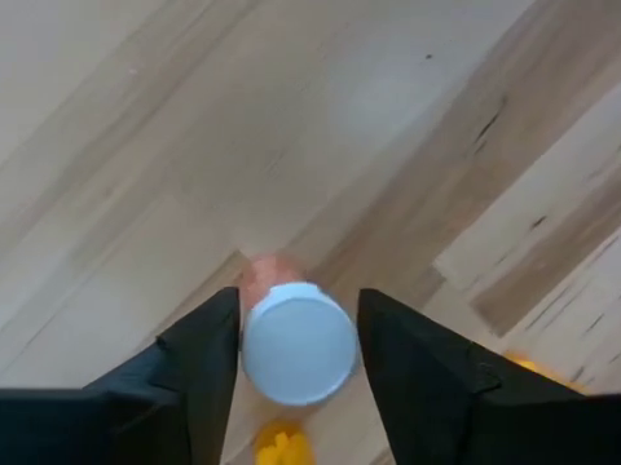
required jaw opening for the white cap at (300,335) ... 2.5 cm.
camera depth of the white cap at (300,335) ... 8.5 cm.
